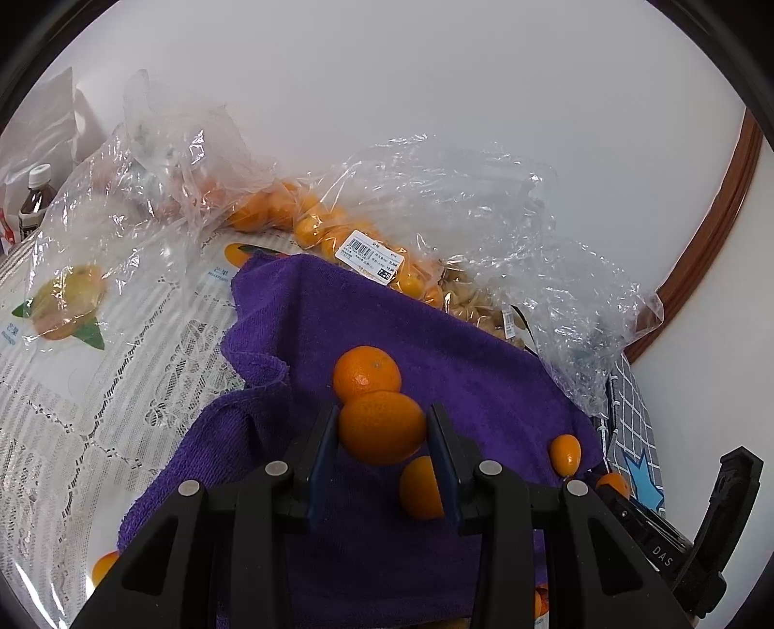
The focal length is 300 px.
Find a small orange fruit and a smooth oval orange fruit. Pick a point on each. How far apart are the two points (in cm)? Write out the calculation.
Small orange fruit: at (382, 426), depth ≈ 10.8 cm
Smooth oval orange fruit: at (565, 448), depth ≈ 22.2 cm
Gap across the image ≈ 18.2 cm
Depth gap = 22.2 - 10.8 = 11.4 cm
Straight-line distance = √(gap across the image² + depth gap²) = √(18.2² + 11.4²) = 21.5 cm
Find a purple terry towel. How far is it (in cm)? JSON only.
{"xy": [372, 566], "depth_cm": 11.1}
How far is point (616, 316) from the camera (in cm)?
23.9
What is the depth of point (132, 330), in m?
0.128
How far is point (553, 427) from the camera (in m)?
0.269
